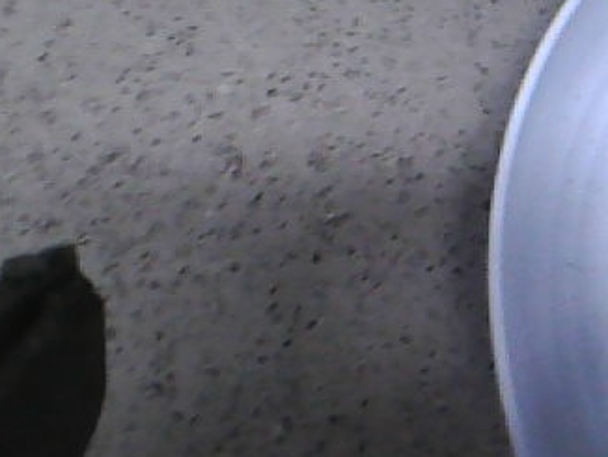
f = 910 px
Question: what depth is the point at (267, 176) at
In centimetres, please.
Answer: About 22.0 cm

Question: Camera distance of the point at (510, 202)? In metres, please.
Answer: About 0.182 m

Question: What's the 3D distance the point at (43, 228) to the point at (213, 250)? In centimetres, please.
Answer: About 4.0 cm

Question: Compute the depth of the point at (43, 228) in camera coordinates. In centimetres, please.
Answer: About 22.2 cm

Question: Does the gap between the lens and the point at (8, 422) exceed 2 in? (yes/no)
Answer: Yes

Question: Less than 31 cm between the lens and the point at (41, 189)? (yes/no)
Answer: Yes

